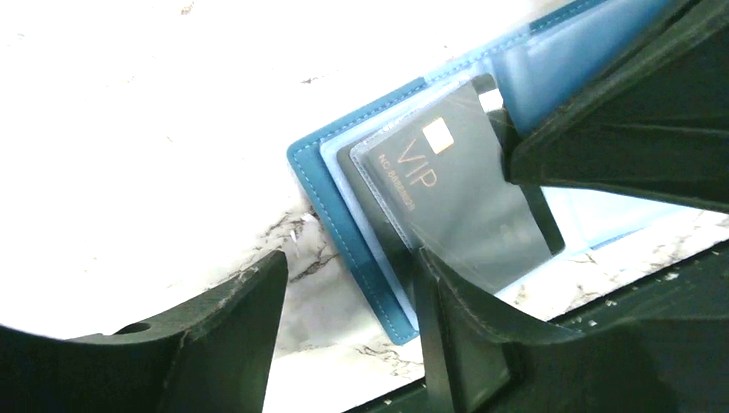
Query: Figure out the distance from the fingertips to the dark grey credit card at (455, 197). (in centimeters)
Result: 4.8
